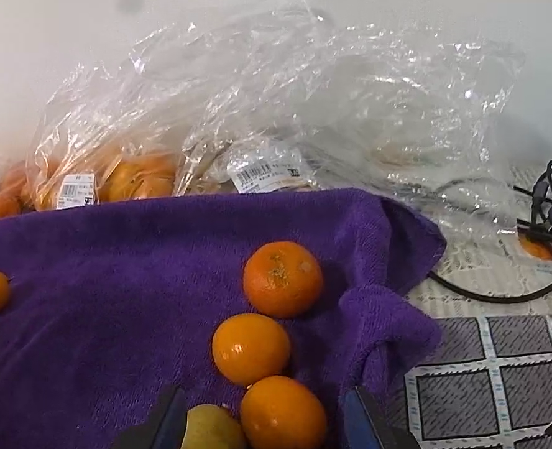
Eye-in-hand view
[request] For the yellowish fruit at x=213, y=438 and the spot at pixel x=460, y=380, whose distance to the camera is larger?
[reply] the spot at pixel x=460, y=380
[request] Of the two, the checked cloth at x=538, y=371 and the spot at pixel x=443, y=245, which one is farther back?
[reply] the spot at pixel x=443, y=245
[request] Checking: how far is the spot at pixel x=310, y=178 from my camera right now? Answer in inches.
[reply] roughly 10 in
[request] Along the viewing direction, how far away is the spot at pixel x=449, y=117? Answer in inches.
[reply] roughly 11 in
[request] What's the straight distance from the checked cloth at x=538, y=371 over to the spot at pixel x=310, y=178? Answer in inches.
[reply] roughly 7 in
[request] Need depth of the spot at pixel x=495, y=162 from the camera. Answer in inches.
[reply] roughly 11 in
